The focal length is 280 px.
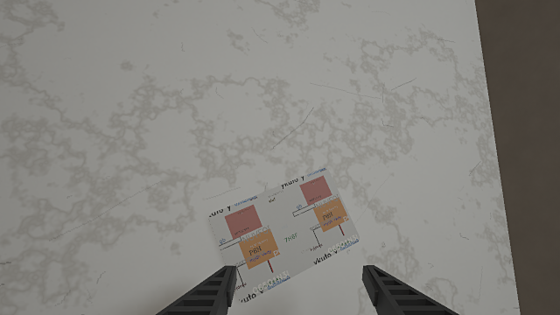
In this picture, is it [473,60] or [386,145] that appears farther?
[473,60]

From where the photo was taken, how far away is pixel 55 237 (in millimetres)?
144

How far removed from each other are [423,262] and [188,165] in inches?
6.76

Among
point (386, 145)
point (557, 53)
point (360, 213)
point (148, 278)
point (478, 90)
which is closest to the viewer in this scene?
point (148, 278)

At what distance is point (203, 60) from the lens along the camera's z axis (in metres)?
0.19

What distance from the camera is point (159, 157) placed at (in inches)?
6.63

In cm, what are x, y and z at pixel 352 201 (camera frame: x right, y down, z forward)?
(5.0, 3.1, 19.2)

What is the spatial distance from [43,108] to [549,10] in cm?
79.5

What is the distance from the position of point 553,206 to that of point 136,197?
0.63m

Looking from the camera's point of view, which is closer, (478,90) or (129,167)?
(129,167)

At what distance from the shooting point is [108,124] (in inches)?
6.55

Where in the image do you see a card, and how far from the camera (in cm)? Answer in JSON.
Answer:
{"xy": [283, 232], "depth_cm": 17.3}

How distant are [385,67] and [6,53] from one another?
0.852ft

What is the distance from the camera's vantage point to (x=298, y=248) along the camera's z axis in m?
0.17

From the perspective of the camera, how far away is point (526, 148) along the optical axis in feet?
1.74

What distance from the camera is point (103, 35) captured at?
181 millimetres

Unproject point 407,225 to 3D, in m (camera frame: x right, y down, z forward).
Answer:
(0.091, 0.048, 0.198)

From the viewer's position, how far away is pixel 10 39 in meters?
0.17
